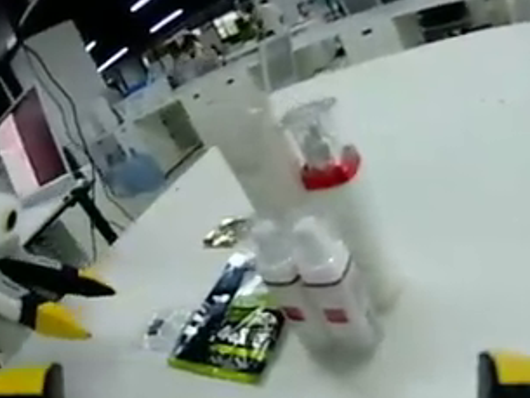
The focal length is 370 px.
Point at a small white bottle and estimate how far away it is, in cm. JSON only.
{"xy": [329, 271], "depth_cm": 20.9}
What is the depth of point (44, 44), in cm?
371.3
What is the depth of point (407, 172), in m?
0.428
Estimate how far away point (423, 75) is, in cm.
72.7
